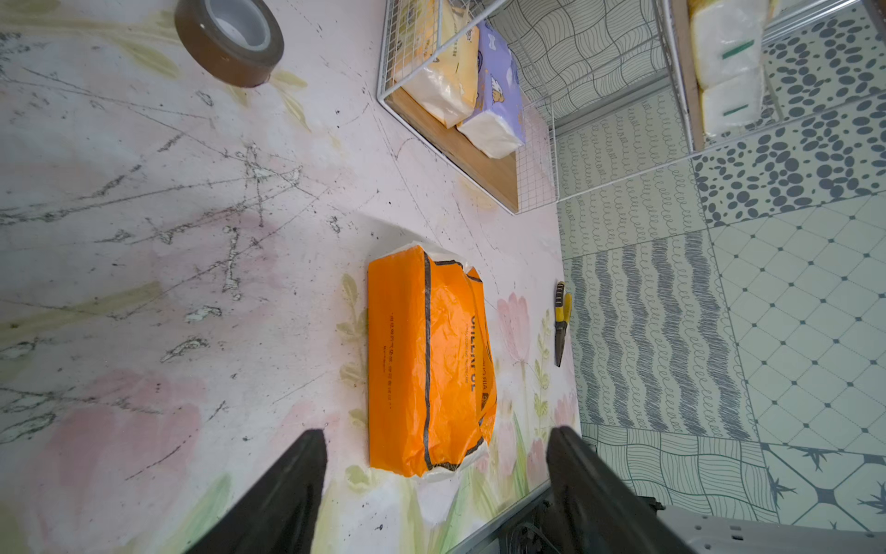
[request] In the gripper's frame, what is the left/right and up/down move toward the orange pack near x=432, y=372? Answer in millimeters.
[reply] Left by 4 millimeters, down by 76 millimeters
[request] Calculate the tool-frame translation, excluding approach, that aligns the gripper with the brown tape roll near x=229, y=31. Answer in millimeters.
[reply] Left by 139 millimeters, up by 127 millimeters
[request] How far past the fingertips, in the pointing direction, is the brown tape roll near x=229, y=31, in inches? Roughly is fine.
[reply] 7 inches
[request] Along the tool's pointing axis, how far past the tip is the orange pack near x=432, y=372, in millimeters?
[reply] 107 millimeters
